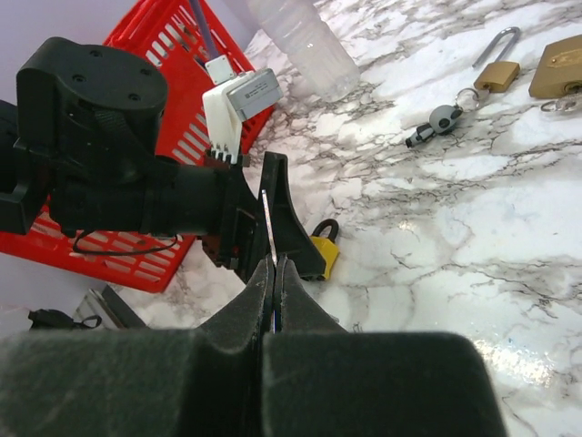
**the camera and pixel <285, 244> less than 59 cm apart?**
Yes.

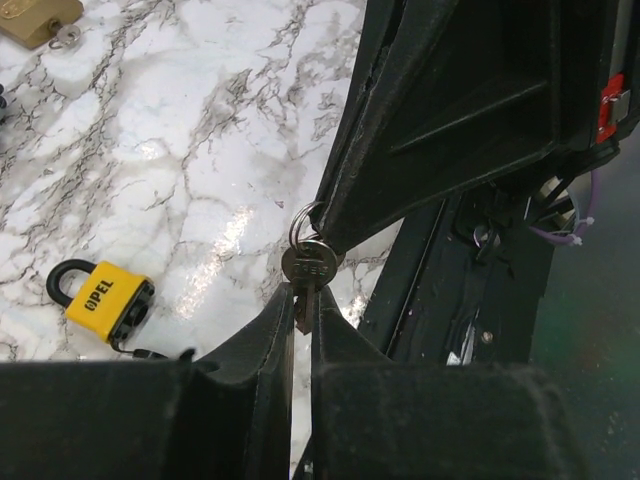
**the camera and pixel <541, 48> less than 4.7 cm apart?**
No.

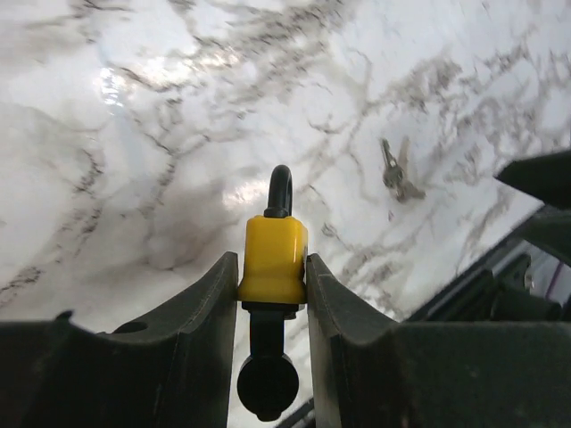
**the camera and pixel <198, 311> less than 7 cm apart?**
No.

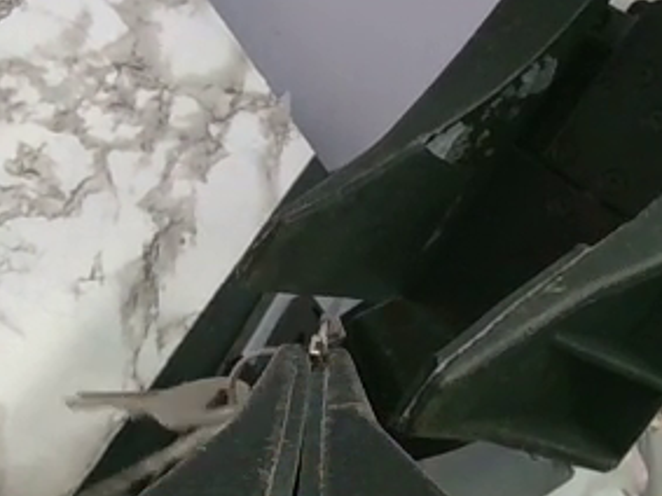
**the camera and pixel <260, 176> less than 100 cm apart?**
Yes.

